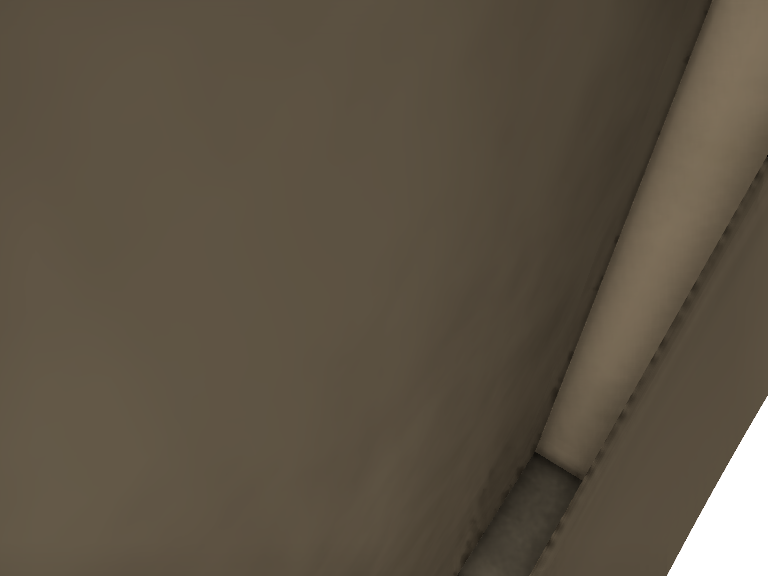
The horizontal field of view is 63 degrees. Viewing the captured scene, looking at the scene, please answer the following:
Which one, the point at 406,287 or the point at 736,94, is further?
the point at 736,94

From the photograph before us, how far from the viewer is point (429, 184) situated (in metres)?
0.240

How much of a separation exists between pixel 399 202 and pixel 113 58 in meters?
0.129

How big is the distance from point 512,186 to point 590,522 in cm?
27.1

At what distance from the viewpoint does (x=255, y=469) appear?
0.230 meters

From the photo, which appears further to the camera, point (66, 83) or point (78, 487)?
point (78, 487)

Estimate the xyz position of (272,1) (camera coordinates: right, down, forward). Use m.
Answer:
(-0.023, -0.060, 0.132)

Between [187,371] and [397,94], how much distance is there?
0.331 ft

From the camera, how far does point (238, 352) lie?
0.184 m

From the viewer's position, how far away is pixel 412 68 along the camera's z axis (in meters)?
0.191

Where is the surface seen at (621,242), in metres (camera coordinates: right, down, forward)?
(0.293, -0.056, 0.779)

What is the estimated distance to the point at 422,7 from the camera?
0.180m

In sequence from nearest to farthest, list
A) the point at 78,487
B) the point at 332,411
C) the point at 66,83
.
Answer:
the point at 66,83 < the point at 78,487 < the point at 332,411

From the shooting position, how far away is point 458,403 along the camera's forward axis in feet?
1.510

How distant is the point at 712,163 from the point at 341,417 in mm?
542

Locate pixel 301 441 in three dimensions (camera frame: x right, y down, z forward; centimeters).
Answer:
(-3.3, 6.2, 25.3)

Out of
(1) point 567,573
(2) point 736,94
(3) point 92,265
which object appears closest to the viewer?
(1) point 567,573

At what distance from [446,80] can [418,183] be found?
38 millimetres

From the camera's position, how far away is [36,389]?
0.128 metres

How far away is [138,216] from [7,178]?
0.029 metres

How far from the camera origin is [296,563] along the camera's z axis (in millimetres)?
321

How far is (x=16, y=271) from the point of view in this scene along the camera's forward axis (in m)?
0.112

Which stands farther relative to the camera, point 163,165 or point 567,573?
point 163,165
